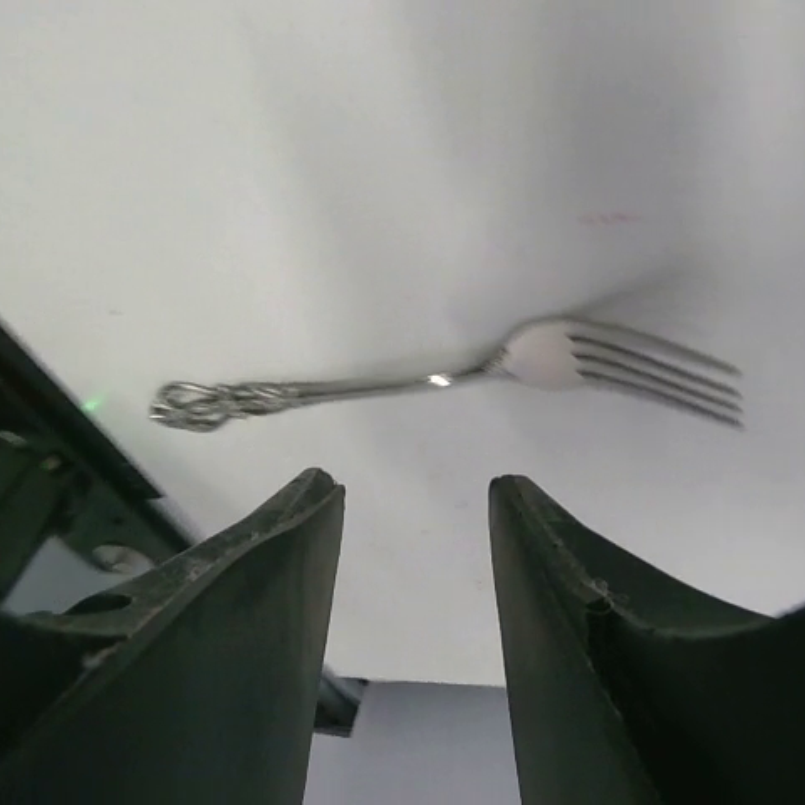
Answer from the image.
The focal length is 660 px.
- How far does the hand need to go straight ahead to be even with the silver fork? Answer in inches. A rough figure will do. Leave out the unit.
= 2
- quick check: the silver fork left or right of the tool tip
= right
